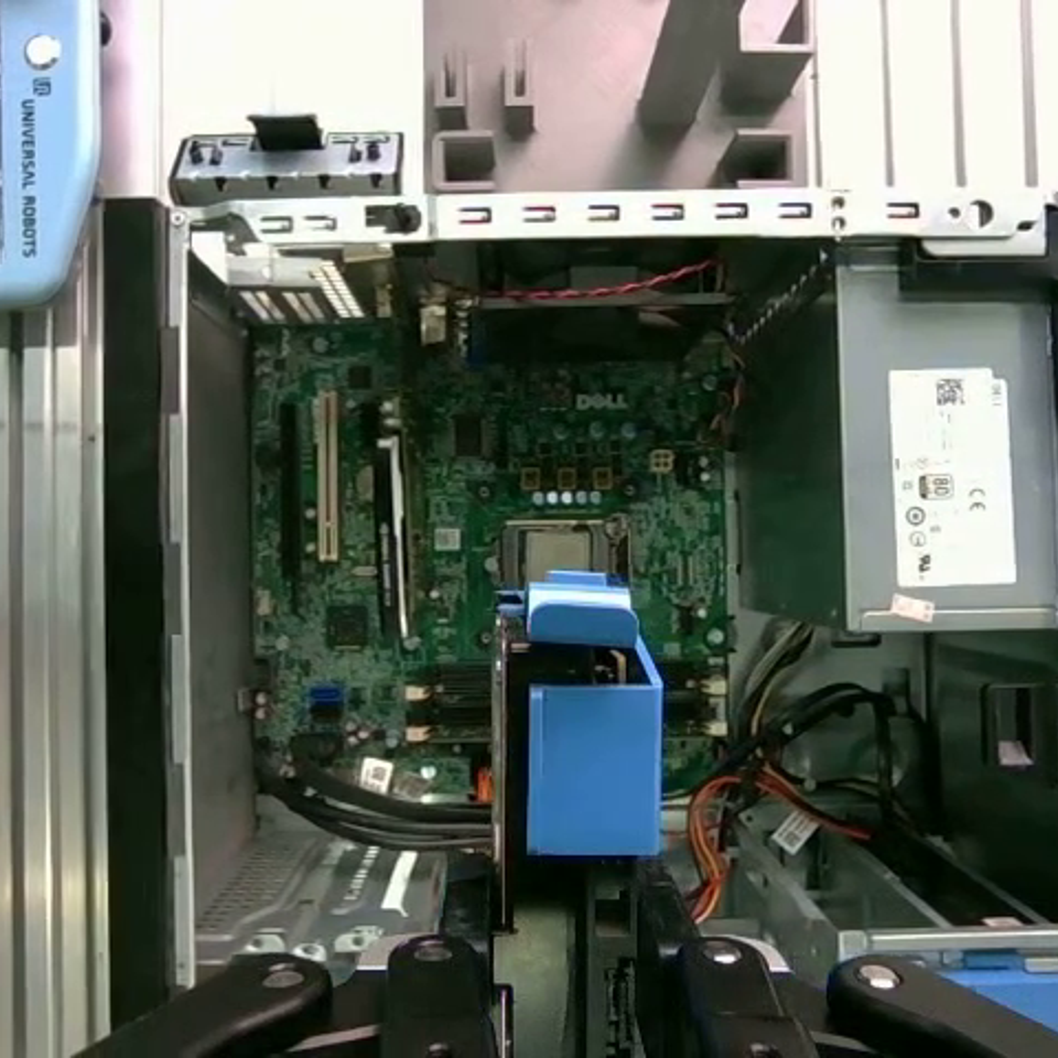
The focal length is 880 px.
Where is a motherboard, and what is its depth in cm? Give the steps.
Position in the image: (521, 497)
Edge pixels: (255, 561), (726, 551)
Span in the image = √((726 - 255)² + (561 - 551)²) = 471 px
Physical span ≈ 24.3 cm
Depth = focal length × physical span / span in the image = 880 × 24.3 / 471 = 45.4 cm
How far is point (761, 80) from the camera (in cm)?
45.3
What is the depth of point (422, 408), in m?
0.451
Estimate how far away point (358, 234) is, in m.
0.298
